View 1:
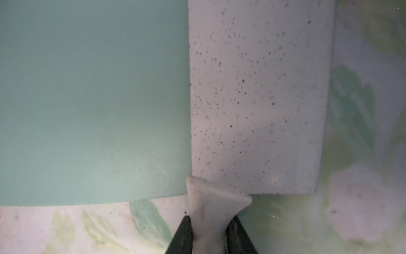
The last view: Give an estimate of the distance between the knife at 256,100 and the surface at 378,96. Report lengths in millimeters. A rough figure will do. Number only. 59
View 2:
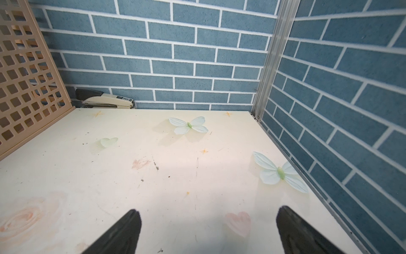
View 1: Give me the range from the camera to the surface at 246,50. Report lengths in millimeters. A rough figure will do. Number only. 78
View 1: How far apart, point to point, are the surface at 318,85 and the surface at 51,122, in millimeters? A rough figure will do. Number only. 157
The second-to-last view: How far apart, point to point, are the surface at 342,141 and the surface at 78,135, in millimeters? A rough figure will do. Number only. 155
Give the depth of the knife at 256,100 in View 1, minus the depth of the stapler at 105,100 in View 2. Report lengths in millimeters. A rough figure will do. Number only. -340
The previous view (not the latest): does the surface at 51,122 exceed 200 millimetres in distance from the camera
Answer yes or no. No.
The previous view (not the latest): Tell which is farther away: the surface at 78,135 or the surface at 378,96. surface at 78,135
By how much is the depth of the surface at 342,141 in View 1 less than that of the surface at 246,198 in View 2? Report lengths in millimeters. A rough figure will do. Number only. 157
